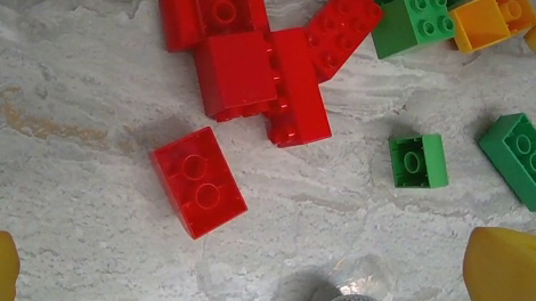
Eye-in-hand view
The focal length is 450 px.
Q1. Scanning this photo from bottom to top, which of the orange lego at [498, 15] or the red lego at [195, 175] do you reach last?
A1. The orange lego

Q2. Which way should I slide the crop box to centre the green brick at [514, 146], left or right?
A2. Right

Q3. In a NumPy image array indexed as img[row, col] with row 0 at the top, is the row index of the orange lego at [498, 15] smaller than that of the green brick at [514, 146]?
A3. Yes

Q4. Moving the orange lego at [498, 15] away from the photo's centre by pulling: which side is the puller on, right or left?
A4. Right

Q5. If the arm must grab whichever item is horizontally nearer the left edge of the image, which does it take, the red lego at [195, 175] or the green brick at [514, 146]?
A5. The red lego

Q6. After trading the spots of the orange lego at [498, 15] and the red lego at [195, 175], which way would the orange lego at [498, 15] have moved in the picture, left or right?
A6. Left

